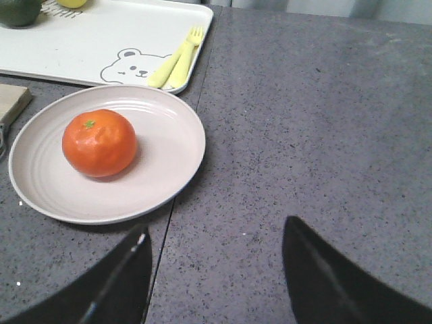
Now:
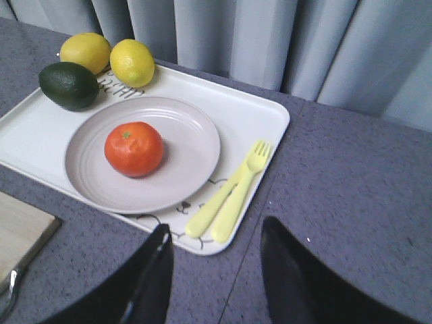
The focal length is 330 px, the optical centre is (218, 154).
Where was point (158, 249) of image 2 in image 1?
on the gripper
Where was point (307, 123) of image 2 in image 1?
[227, 18]
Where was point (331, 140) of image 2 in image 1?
[248, 26]
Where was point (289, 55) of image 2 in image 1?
out of view
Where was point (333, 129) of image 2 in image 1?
[248, 20]
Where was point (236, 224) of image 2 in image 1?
[186, 74]
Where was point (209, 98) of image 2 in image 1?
[143, 11]
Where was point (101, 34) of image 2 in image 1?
out of view
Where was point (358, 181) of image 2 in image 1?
[272, 44]
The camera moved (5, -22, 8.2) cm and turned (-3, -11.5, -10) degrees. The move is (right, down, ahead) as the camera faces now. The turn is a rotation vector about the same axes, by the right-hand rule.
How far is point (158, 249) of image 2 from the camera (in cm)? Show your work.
Match in image 1: it moves with the camera, so can't triangulate
Depth by eye ≈ 9.3 cm
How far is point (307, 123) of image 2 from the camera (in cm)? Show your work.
Match in image 1: (227, 18)
Lens distortion: small
With the camera's turn undone = (227, 18) rotated by (3, 11.5, 10) degrees = (322, 2)
Parallax in y = 2 - 123 = -121 px
Pixels from centre = 2 - 154 = -152 px
Depth = (focal length · move down - pixels from centre · move ahead) / parallax = (330 · (-22) - (-152) · 8.2) / (-121) = (-7260 - (-1246.4)) / (-121) = -6013.6 / (-121) = 49.7 cm
